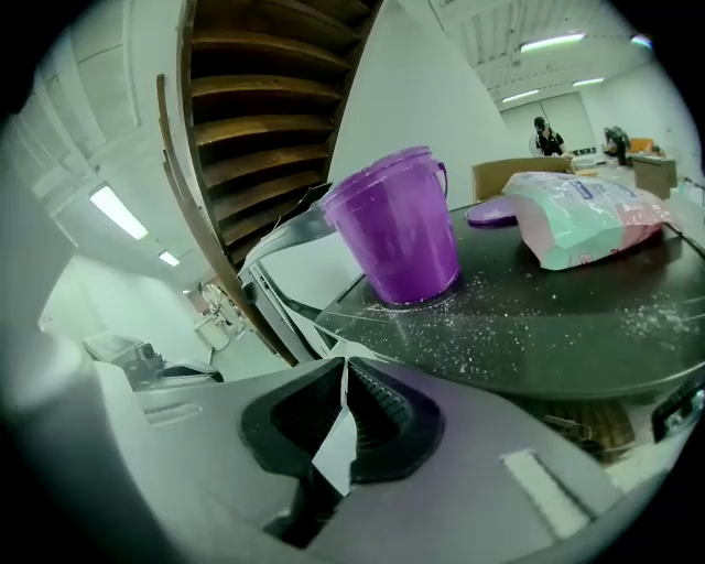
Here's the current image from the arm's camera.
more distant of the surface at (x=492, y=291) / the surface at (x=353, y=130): surface at (x=353, y=130)
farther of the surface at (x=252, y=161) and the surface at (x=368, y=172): surface at (x=252, y=161)
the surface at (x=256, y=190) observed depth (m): 1.18
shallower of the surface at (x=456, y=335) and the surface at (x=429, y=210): surface at (x=456, y=335)
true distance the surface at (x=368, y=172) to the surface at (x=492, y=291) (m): 0.18
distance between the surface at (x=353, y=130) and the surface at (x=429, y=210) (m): 1.60
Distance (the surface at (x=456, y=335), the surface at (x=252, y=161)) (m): 1.46
